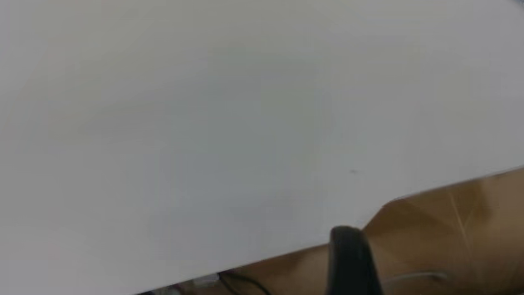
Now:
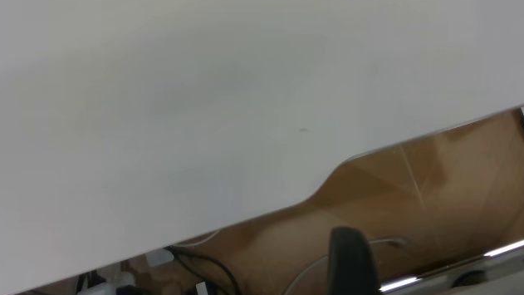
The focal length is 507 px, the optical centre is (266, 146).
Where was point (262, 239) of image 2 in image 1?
[303, 266]
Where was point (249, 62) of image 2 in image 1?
[308, 108]
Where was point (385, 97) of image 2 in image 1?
[432, 144]
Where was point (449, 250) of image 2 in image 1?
[491, 287]
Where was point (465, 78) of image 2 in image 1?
[507, 129]
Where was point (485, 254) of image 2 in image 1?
out of view
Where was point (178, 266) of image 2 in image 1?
[223, 287]
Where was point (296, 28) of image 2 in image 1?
[352, 79]
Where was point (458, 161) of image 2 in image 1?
[503, 198]
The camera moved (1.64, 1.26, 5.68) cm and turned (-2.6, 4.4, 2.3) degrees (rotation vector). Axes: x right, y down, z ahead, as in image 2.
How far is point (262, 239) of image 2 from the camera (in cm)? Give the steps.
In image 1: (303, 266)
Lens distortion: small
Without the rotation = (303, 266) rotated by (2.6, -4.4, -2.3) degrees = (268, 241)
Shift in x = 268 − 262 = 6 px, too small to triangulate
Depth ≈ 126.1 cm
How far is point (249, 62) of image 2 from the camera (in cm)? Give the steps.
In image 1: (308, 108)
Lens distortion: small
Without the rotation = (308, 108) rotated by (2.6, -4.4, -2.3) degrees = (267, 84)
Shift in y = 84 − 62 = 22 px
Pixels from centre = 84 − 146 = -62 px
Depth = (focal length × move down − pixels from centre × move ahead) ÷ shift = (507 × 1.26 − (-62) × 5.68) ÷ 22 = (638.82 − (-352.16)) ÷ 22 = 990.98 ÷ 22 = 45.0 cm
